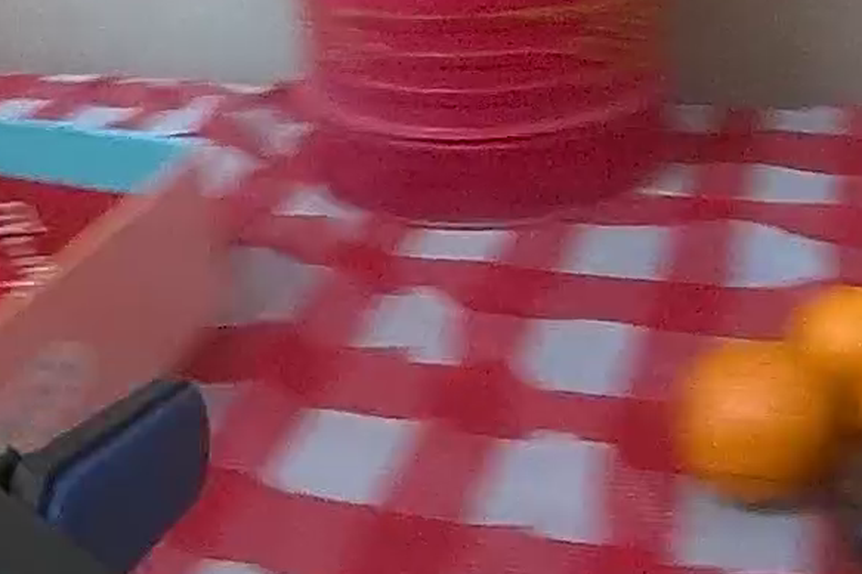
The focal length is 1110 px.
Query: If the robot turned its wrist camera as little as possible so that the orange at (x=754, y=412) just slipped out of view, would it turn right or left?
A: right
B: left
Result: B
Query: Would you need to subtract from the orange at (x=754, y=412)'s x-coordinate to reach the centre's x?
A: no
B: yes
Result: B
